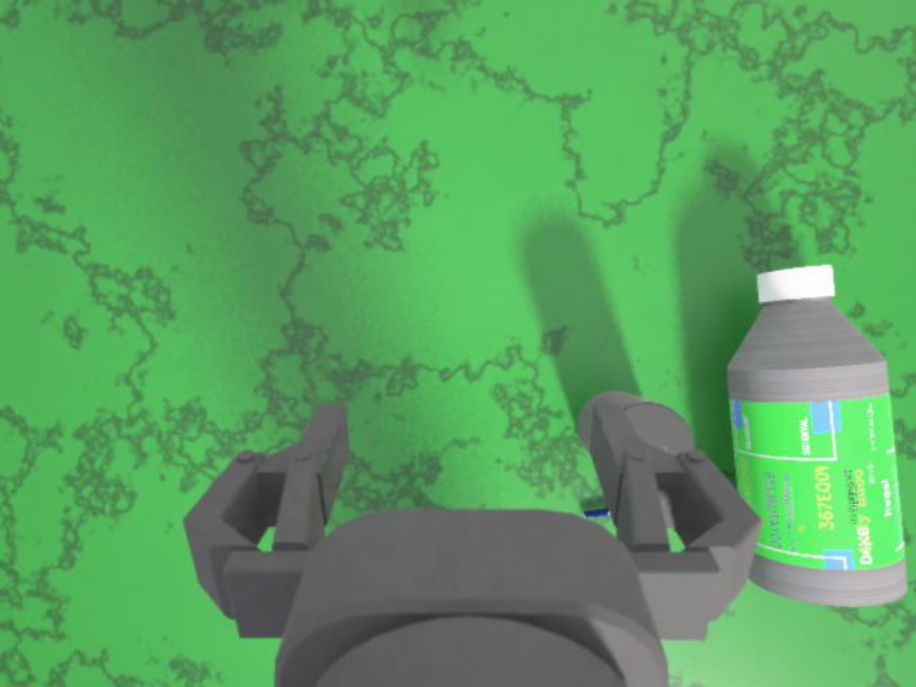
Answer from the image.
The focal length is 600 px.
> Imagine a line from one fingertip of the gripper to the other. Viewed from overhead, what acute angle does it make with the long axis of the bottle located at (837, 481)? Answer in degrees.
About 85°
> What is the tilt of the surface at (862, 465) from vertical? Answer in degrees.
About 83°
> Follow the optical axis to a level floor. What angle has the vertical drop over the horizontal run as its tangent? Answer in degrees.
About 88°
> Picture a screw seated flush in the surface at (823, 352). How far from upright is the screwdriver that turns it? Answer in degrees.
About 35°
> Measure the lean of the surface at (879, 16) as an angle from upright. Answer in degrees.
About 90°
